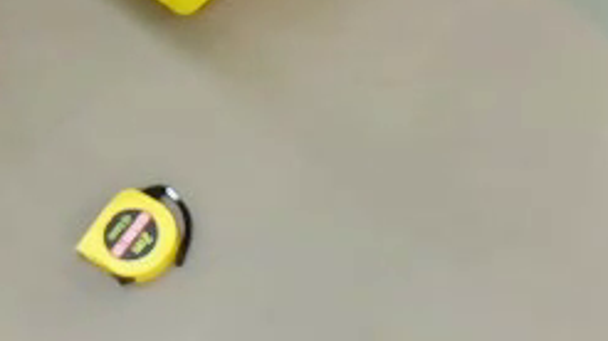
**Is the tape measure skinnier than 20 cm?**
Yes.

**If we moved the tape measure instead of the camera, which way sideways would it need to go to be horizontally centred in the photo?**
Right.

